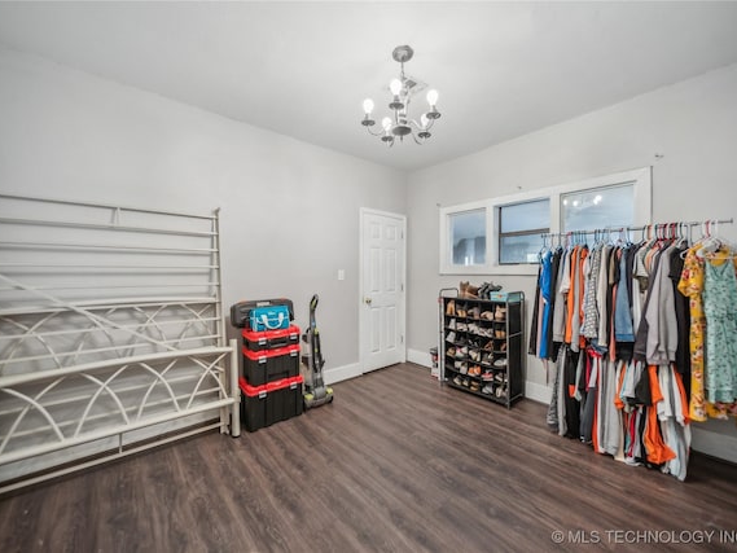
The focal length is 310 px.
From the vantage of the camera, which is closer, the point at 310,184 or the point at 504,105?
the point at 504,105

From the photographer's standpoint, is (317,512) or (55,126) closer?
(317,512)

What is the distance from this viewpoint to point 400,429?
2.57m

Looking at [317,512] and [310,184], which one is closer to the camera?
[317,512]

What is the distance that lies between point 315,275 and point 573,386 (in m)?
2.63

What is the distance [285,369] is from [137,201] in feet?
5.90

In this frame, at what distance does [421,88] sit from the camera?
2389 mm

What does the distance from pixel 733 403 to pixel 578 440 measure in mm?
939

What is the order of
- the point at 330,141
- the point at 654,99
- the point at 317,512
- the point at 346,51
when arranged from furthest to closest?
the point at 330,141
the point at 654,99
the point at 346,51
the point at 317,512

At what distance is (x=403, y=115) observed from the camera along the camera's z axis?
2.05m

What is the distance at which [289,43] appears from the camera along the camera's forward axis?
196cm

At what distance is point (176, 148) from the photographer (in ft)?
8.66

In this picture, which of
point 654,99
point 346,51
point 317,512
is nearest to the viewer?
point 317,512

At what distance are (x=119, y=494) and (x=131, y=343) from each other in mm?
996

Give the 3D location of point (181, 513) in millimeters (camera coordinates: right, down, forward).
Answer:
(-1014, 1292, 1706)

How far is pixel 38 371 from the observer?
2081mm

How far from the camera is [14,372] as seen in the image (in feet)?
6.64

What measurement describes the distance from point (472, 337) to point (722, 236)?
81.0 inches

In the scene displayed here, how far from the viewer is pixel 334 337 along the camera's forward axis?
145 inches

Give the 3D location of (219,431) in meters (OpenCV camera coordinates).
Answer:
(-1.23, 1.28, 2.58)

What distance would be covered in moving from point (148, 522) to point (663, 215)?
3.94m

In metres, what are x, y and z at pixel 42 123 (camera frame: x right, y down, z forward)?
(-2.20, -1.03, 2.13)

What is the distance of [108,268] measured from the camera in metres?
2.32
